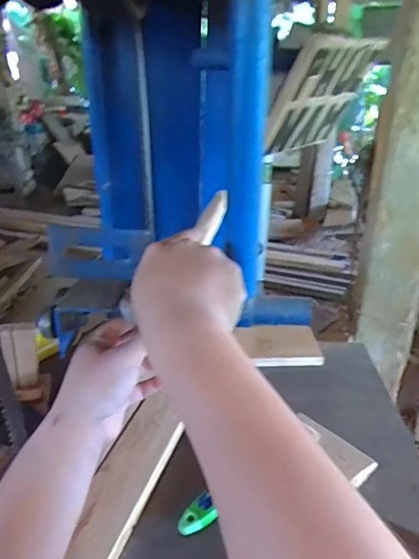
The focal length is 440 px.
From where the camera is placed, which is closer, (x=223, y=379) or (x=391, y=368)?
(x=223, y=379)

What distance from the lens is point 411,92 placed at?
3.095 ft

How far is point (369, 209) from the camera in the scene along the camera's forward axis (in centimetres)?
112.5

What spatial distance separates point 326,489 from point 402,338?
105.6 centimetres

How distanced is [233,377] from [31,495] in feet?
0.566

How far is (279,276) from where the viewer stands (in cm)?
251.5

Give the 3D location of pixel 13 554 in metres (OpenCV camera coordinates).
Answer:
(-0.132, 0.185, 0.295)

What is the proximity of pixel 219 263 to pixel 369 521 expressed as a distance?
7.70 inches

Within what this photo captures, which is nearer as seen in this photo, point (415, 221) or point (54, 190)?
point (415, 221)

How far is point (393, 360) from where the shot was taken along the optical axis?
1191 mm

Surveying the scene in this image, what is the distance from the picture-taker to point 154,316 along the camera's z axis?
0.312 m

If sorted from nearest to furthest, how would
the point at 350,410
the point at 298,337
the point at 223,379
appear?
the point at 223,379, the point at 350,410, the point at 298,337

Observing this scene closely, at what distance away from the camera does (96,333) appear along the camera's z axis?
412mm

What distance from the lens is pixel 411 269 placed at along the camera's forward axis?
1117mm

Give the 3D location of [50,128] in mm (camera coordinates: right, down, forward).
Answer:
(-939, -892, 2592)

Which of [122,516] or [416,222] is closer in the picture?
[122,516]

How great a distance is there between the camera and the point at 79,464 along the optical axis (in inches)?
12.99

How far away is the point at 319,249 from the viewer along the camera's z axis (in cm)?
279.7

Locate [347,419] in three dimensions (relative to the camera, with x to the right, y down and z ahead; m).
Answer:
(0.189, 0.192, 0.599)

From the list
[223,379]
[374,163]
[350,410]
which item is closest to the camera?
[223,379]

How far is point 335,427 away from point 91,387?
36.2 cm

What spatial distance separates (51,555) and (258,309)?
24.3 cm

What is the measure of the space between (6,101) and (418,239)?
202.1 cm
